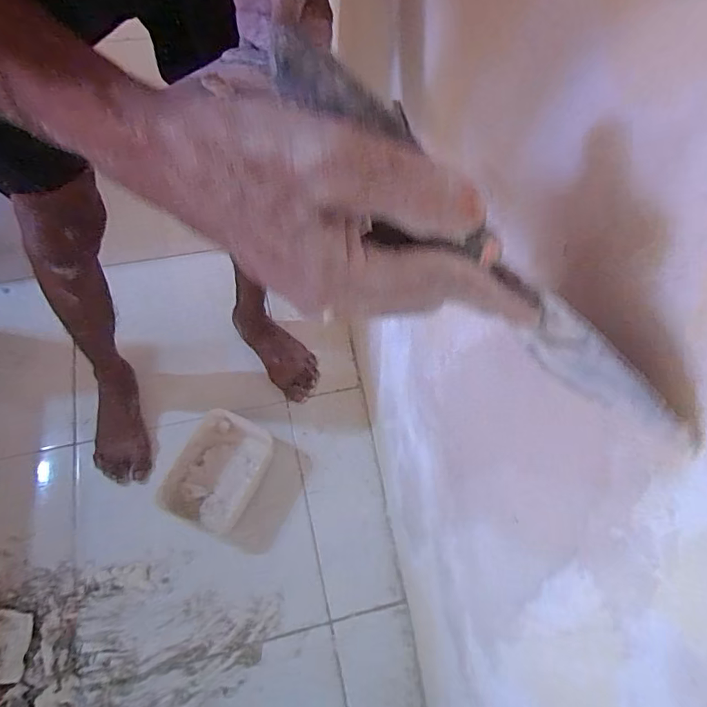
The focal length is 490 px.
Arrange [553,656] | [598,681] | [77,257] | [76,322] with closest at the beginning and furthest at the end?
1. [598,681]
2. [553,656]
3. [77,257]
4. [76,322]

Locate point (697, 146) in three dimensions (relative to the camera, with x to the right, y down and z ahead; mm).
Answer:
(115, -69, 162)

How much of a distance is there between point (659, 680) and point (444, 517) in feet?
1.004

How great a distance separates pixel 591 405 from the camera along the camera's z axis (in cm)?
23.2

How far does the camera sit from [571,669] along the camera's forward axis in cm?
29.3

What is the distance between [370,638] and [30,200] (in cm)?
79.1

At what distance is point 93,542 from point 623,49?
0.960 meters

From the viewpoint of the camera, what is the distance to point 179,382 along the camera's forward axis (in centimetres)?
96.9

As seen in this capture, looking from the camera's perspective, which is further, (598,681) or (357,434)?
(357,434)

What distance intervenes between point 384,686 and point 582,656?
0.616m

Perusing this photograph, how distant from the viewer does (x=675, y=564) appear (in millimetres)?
198

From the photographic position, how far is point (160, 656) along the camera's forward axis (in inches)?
30.69

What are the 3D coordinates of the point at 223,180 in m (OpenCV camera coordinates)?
(-0.041, -0.054, 0.153)

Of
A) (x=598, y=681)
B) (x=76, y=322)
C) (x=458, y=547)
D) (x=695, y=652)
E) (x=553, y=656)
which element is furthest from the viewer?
(x=76, y=322)

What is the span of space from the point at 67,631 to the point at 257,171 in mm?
918

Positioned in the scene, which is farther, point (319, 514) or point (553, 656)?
point (319, 514)

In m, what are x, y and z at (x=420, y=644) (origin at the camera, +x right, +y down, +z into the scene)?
(0.108, 0.464, 0.775)

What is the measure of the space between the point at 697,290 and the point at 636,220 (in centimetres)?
3.9

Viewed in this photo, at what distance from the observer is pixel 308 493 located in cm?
89.4

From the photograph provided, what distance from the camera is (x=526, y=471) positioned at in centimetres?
30.9

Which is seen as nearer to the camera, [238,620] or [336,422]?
[238,620]

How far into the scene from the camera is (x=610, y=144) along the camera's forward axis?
0.199 m

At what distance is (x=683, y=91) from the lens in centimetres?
16.5
